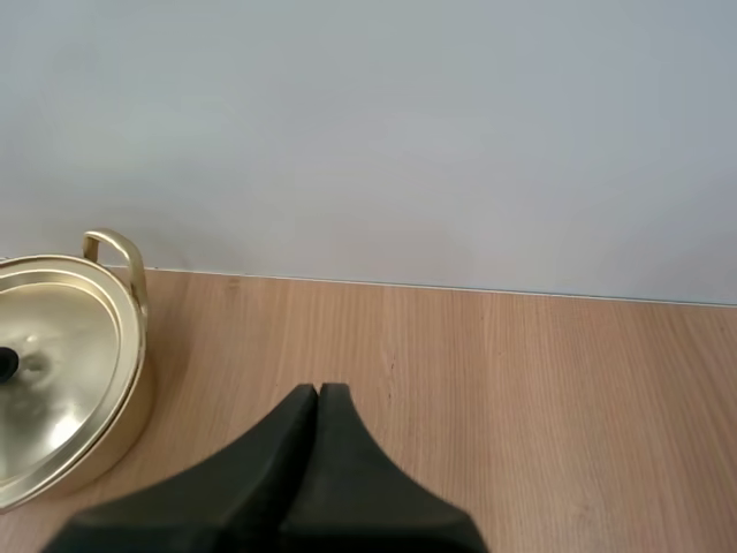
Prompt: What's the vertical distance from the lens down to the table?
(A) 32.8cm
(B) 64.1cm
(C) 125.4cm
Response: A

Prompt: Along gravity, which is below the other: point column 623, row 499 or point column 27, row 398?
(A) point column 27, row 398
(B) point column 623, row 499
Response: B

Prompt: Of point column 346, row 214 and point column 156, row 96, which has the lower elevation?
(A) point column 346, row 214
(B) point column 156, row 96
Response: A

